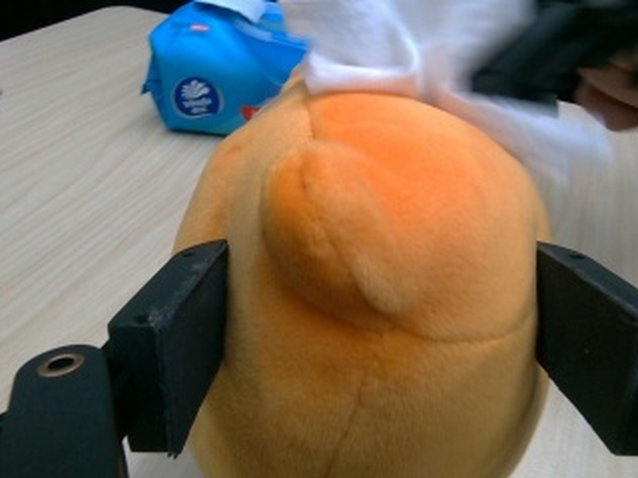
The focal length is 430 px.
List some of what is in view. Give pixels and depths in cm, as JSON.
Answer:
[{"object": "wipe", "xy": [393, 38], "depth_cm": 10.9}]

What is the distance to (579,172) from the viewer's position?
306mm

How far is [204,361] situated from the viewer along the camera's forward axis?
0.261ft

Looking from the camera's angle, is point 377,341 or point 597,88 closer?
point 377,341

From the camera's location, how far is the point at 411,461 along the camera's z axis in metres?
0.074

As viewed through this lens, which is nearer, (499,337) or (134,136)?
(499,337)

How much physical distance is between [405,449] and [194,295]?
0.146 ft

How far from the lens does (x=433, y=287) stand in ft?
0.244

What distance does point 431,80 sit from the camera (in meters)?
0.109

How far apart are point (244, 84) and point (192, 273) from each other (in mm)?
237

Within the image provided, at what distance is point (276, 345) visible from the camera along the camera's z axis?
0.258 ft

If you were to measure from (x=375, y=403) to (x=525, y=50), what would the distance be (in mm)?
94

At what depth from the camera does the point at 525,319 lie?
0.269ft

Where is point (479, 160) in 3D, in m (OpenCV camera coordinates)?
(0.036, -0.018, 0.097)

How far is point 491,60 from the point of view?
0.355ft

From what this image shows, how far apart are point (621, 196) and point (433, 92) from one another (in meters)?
0.251

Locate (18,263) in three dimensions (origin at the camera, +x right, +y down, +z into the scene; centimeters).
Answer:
(-15.7, 1.3, 23.1)

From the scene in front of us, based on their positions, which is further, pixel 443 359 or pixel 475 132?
pixel 475 132
